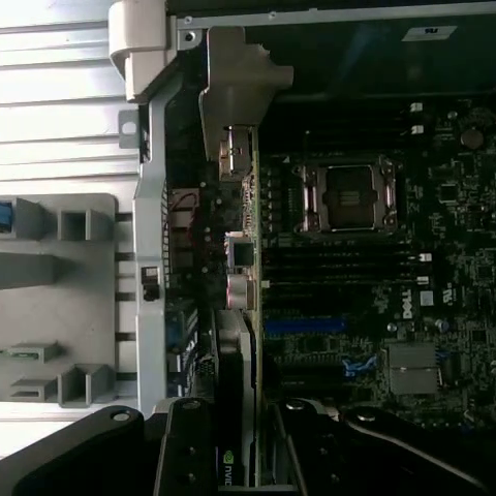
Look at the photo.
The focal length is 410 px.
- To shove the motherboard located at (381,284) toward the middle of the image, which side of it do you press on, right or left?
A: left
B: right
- B
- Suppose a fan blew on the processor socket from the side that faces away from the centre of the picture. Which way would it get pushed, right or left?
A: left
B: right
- A
